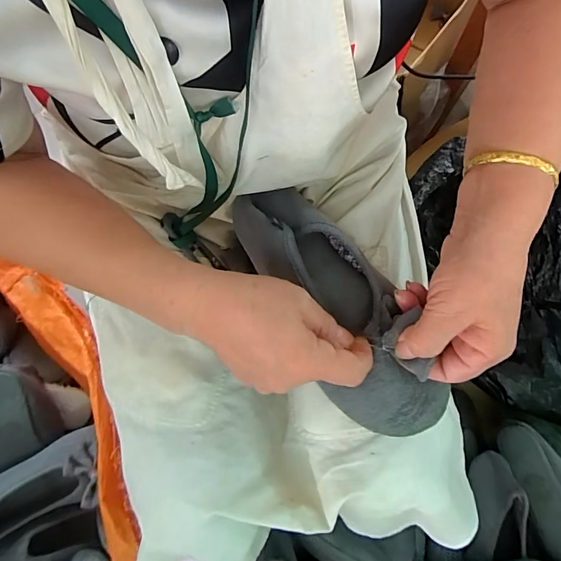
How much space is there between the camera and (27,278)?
1.791ft

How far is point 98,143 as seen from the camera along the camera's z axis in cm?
33.4

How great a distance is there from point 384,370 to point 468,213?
12.8 cm

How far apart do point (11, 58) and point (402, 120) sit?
338mm

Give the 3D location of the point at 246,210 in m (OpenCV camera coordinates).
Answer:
(-0.030, -0.063, 0.351)

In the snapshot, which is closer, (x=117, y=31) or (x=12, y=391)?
(x=117, y=31)

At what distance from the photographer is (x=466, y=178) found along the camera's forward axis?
28.8 centimetres

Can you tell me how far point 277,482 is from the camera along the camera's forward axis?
0.375m

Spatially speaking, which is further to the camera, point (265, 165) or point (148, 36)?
point (265, 165)

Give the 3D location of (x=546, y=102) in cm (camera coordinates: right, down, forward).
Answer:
(17.2, -11.5, 24.7)

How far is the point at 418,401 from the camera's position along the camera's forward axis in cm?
30.0

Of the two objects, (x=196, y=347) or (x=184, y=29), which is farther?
(x=196, y=347)

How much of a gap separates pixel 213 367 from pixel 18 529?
42.2cm

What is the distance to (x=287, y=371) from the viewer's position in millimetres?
267

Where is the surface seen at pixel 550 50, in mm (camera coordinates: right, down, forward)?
(175, -150, 244)

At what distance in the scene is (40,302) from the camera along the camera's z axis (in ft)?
1.804

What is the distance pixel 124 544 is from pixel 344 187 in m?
0.454

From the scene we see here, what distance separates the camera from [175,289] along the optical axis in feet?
0.846

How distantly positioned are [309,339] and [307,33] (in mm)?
179

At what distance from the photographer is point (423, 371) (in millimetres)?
288

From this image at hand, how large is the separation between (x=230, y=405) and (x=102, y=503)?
24.0cm

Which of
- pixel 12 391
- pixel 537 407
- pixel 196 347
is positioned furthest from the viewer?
pixel 537 407

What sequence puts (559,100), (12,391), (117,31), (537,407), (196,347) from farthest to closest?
(537,407), (12,391), (196,347), (559,100), (117,31)
